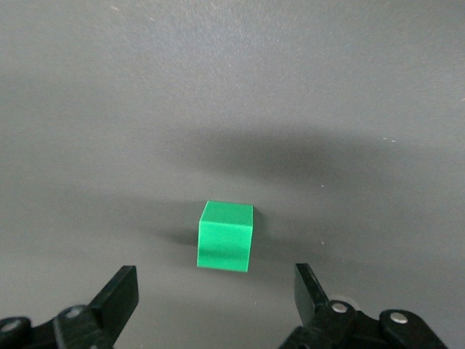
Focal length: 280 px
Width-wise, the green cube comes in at 3 cm.
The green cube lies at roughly 18 cm from the camera.
